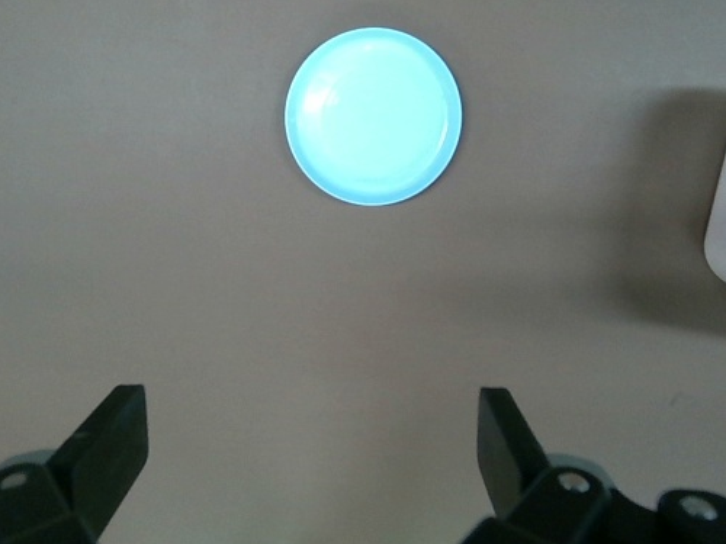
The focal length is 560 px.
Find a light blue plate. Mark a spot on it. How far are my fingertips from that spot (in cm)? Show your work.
Where the fingertips would meet: pixel (312, 419), depth: about 16.4 cm
Light blue plate: pixel (373, 112), depth: about 60.3 cm
Ahead = object depth - fingertip depth = 60.3 - 16.4 = 43.9 cm
Right of the fingertips: about 3.9 cm
Down from the fingertips: about -16.3 cm
Total distance = sqrt(ahead^2 + right^2 + down^2) = sqrt(43.9^2 + 3.9^2 + (-16.3)^2) = 47.0 cm
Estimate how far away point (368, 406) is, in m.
0.648
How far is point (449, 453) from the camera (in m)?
0.648
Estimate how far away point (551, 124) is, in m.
0.597
